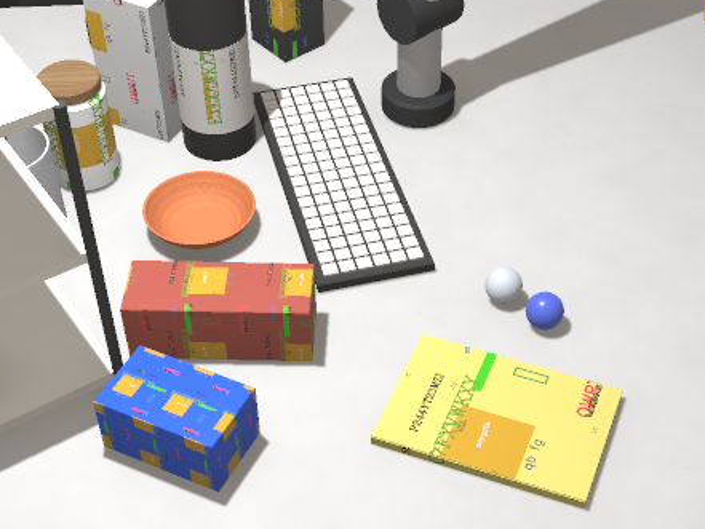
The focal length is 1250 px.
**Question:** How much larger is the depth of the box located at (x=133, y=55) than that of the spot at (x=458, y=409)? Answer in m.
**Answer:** 0.26 meters behind.

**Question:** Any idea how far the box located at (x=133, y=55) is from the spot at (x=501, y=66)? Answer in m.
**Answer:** approx 0.48 meters

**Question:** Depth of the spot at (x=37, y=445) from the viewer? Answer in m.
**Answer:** Close to 1.20 meters.

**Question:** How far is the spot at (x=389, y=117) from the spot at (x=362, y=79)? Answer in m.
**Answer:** roughly 0.10 meters

